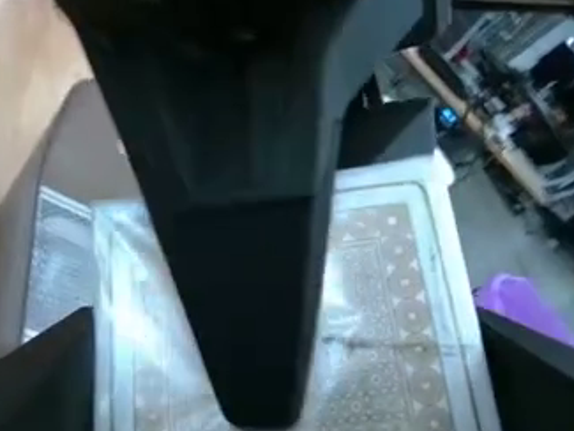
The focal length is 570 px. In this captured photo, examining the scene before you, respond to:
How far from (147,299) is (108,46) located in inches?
1.70

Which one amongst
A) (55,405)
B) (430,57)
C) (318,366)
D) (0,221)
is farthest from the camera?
(430,57)

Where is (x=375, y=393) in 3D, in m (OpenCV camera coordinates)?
(0.014, 0.029, 0.094)

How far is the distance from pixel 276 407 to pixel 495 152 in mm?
2887

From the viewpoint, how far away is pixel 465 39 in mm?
4185

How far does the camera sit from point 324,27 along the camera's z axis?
8.6 cm

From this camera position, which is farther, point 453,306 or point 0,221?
point 0,221

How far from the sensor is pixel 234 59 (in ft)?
0.292

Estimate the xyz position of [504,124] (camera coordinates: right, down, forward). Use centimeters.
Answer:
(106.4, -44.6, 293.9)

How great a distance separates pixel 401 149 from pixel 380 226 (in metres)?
0.028

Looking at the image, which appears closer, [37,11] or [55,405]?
[55,405]

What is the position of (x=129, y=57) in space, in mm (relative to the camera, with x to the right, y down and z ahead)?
(-26, -26, 93)

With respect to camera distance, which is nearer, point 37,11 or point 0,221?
point 0,221

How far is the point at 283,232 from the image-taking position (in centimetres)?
8.3

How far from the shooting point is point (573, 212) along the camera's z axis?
505.8cm

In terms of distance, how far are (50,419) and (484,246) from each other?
13.840 feet

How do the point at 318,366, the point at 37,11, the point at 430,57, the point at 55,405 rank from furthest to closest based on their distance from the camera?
the point at 430,57
the point at 37,11
the point at 318,366
the point at 55,405

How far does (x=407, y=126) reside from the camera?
13.1 centimetres

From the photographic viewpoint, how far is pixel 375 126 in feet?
0.439

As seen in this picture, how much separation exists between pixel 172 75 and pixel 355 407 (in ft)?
0.201

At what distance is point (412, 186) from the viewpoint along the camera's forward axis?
0.106 meters

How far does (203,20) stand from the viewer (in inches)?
3.58
